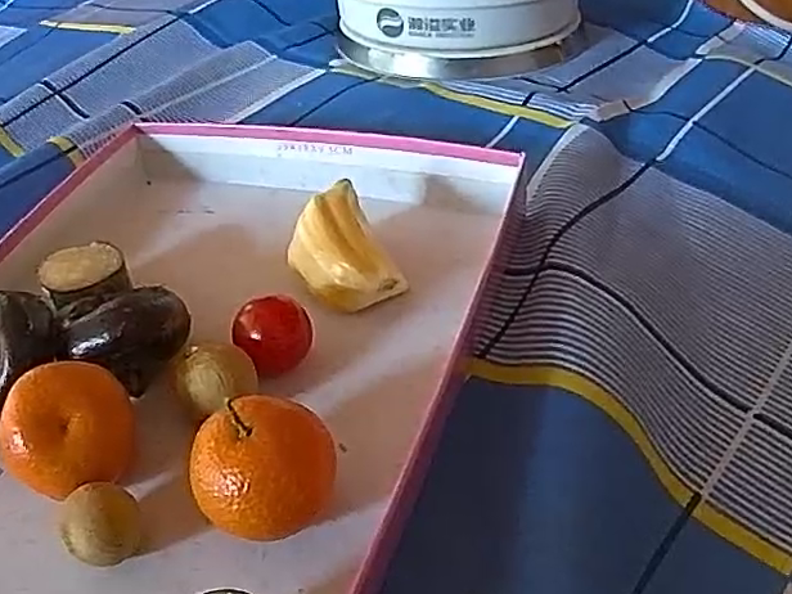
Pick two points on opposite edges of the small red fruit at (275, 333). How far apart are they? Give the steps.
True size ≈ 2.6 cm
Endpoints: (248, 300), (299, 361)
Apparent size = √((299 − 248)² + (361 − 300)²) = 80 px
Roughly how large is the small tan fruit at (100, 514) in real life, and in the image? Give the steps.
True size ≈ 2.3 cm
Endpoints: (100, 482), (100, 566)
Apparent size = 566 − 482 = 84 px
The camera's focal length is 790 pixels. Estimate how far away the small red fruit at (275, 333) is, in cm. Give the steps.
Distance = focal length × true size / apparent size = 790 × 2.6 / 80 = 25.7 cm
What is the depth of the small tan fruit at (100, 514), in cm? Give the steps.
Distance = focal length × true size / apparent size = 790 × 2.3 / 84 = 21.6 cm
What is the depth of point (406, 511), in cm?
20.2
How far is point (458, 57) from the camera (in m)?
0.407
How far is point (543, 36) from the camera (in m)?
0.406
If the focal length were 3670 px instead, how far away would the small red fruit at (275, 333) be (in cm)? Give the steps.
Distance = focal length × true size / apparent size = 3670 × 2.6 / 80 = 119.3 cm
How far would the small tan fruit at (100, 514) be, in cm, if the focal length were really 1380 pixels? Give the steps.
Distance = focal length × true size / apparent size = 1380 × 2.3 / 84 = 37.8 cm
